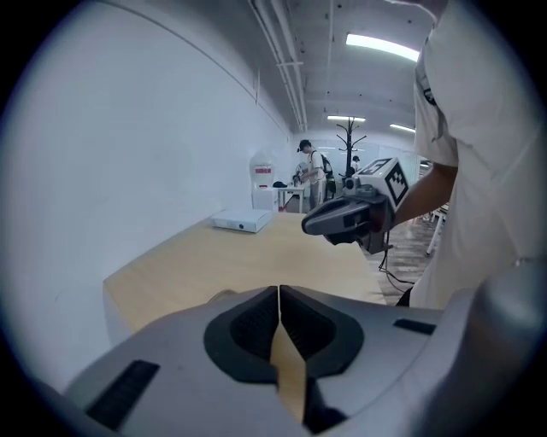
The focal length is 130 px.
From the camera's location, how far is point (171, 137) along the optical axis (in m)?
0.545

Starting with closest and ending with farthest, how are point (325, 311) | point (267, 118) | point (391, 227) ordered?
point (325, 311)
point (391, 227)
point (267, 118)

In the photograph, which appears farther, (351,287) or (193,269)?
(193,269)

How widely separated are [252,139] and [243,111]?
1.225 ft

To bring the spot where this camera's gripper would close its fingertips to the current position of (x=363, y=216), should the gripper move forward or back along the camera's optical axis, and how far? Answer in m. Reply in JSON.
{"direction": "forward", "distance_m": 0.051}

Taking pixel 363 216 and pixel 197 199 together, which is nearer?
pixel 363 216

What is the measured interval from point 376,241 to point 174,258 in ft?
2.240

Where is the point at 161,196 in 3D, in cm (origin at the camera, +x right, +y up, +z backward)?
(-62.4, 12.2, -56.0)

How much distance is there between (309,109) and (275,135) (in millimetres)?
2470

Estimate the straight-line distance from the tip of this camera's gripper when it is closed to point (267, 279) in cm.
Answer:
29.9

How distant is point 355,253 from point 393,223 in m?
0.362

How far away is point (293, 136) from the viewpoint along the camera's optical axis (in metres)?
4.329

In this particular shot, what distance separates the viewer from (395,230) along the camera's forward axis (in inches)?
89.72

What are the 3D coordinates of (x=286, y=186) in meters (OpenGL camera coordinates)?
(0.209, 0.623, -2.409)

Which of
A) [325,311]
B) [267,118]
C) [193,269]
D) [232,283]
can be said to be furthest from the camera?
[267,118]

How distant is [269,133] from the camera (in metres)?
2.064

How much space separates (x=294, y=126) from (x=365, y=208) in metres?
5.274

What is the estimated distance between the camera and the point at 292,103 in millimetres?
2272

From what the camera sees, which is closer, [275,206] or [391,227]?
[391,227]

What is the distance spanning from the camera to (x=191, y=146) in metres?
0.694

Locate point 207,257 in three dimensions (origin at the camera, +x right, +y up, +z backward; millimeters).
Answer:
(-282, -158, -481)

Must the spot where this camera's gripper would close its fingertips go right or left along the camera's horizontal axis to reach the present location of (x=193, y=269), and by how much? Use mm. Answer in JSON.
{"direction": "left", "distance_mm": 313}

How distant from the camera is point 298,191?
2.296 meters

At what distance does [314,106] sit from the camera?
322.1 centimetres

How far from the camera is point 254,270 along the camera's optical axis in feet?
1.351

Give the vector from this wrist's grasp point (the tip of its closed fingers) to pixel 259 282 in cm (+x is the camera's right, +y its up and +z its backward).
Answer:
(-5.8, -13.9, -25.6)

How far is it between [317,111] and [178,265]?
5.220 meters
